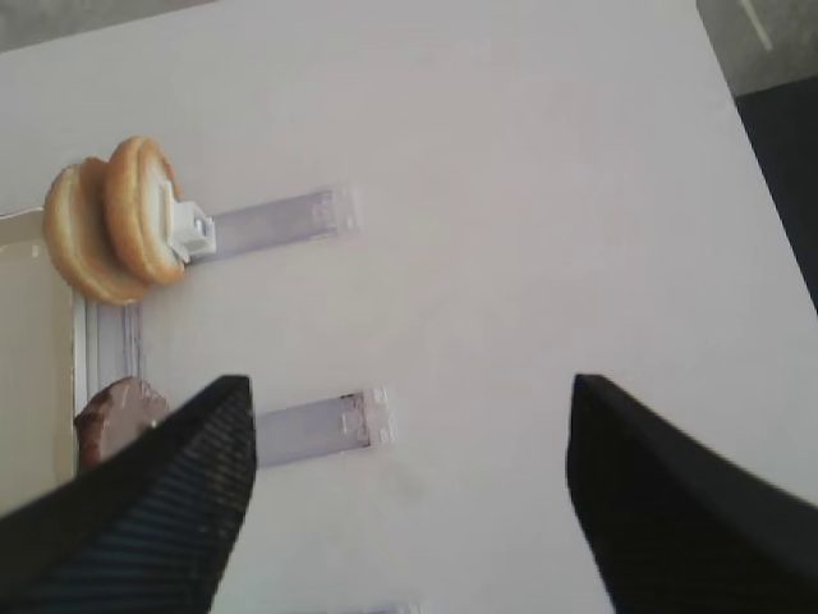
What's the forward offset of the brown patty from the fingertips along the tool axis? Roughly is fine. Approx. 0.19 m
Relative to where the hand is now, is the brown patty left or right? Left
